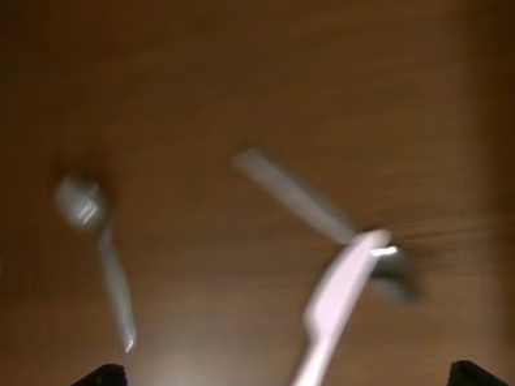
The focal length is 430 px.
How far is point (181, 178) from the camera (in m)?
0.274
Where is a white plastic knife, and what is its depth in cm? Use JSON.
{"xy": [337, 292], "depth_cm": 27.7}
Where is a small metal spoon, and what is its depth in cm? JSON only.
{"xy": [78, 194], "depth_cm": 28.2}
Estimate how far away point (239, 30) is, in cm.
24.4
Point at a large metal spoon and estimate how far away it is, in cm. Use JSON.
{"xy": [305, 201], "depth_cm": 26.4}
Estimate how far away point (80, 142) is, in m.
0.280
